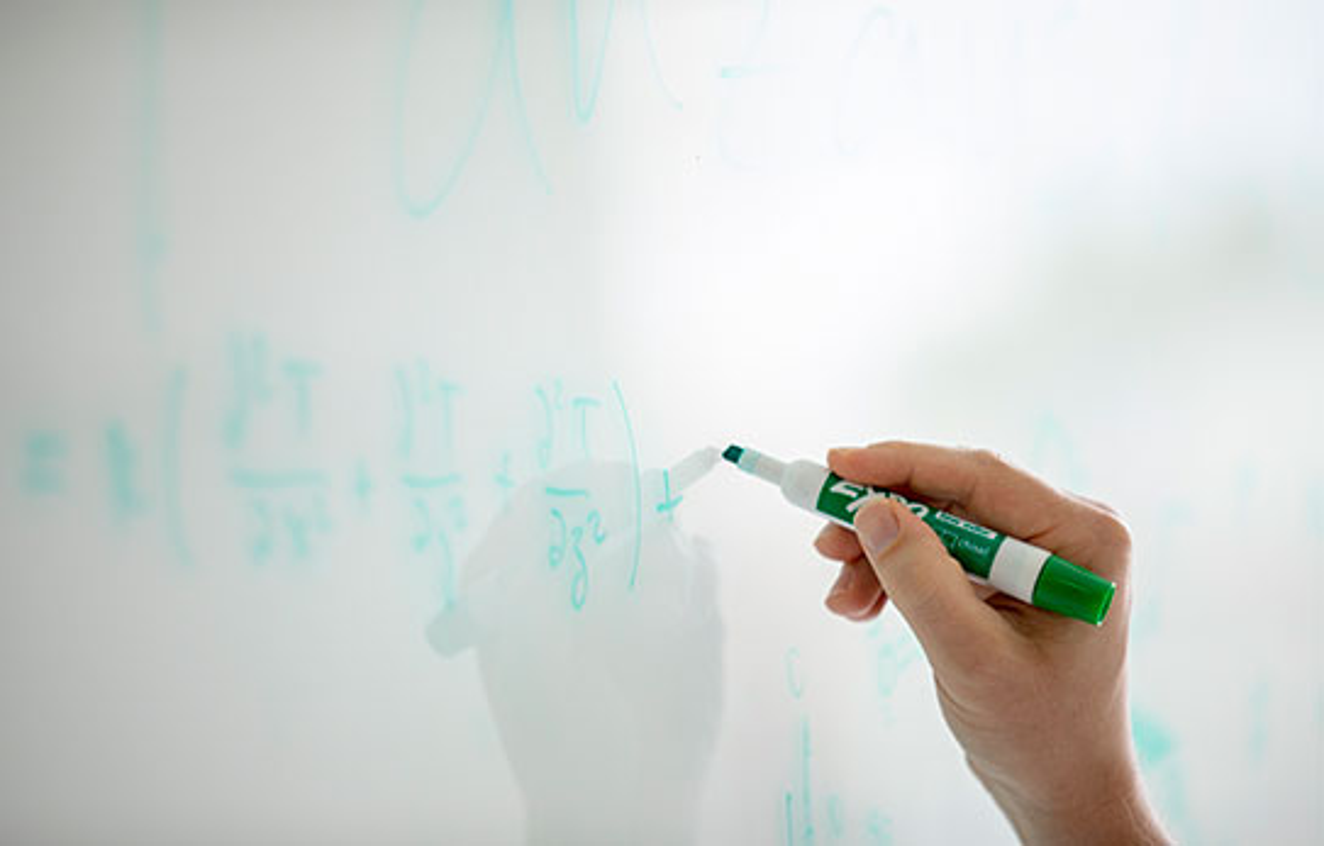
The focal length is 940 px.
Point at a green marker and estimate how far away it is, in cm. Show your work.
Location: (952, 530)
Edges: (722, 452), (1108, 603)
Span in pixels = sqrt((1108 - 722)^2 + (603 - 452)^2) = 414 px
Actual span: about 11.6 cm
Distance from the camera = focal length * actual span / span in pixels = 940 * 11.6 / 414 = 26.3 cm
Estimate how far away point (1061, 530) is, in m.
0.29
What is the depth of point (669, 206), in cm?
31.7
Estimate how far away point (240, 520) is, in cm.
26.4
